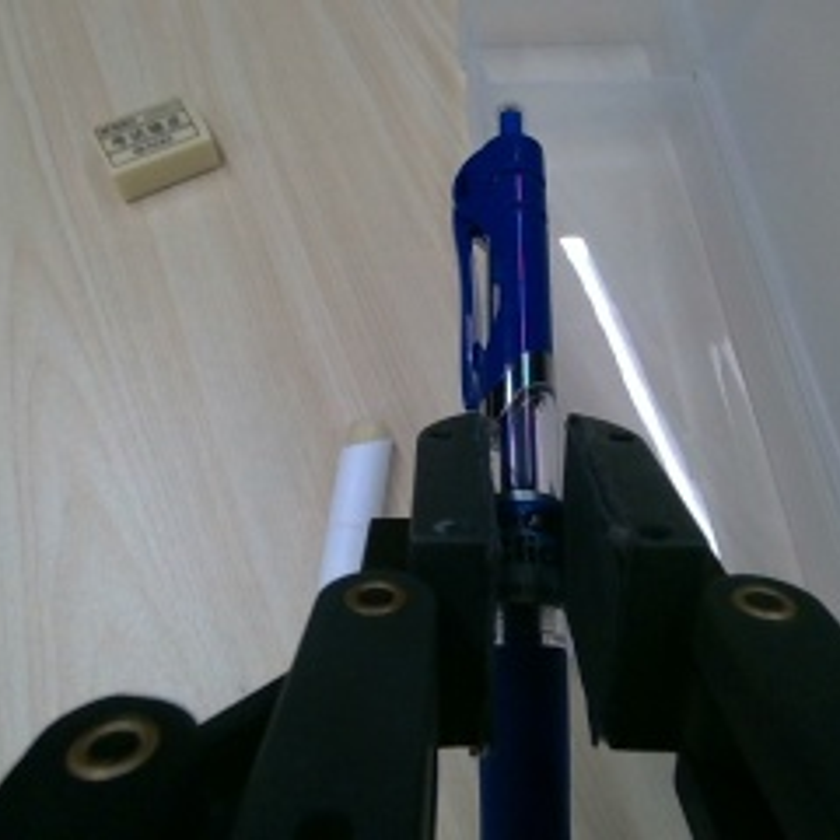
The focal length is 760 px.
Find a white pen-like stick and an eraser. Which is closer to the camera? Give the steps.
White pen-like stick: at (362, 470), depth ~ 18.8 cm
Eraser: at (155, 145), depth ~ 22.8 cm
Depths: 18.8 < 22.8
Closer to the camera: white pen-like stick
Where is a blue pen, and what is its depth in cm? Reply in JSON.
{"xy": [502, 176], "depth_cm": 11.2}
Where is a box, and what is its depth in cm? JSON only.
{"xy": [827, 232], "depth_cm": 19.5}
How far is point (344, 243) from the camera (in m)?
0.231
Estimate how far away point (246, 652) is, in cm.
17.9
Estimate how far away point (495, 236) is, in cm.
10.8
